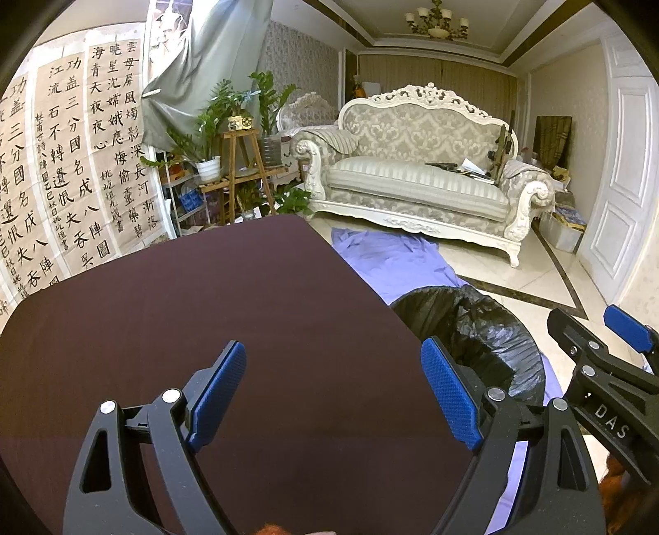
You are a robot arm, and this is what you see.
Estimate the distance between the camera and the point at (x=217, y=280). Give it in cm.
30.7
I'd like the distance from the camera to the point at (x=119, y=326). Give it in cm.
22.9
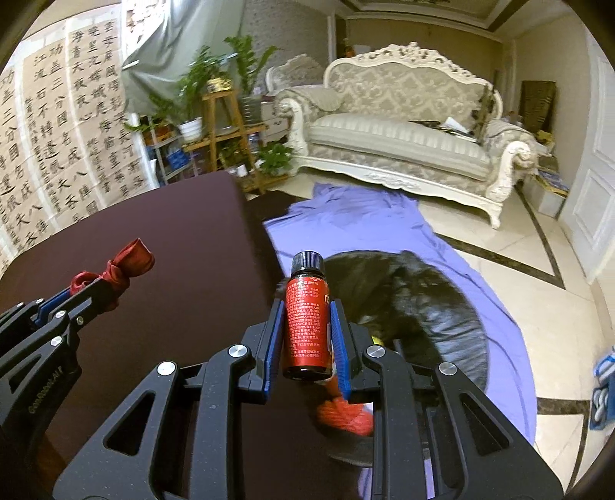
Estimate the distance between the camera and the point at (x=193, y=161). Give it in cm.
151.8
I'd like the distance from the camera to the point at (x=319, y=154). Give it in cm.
161.3
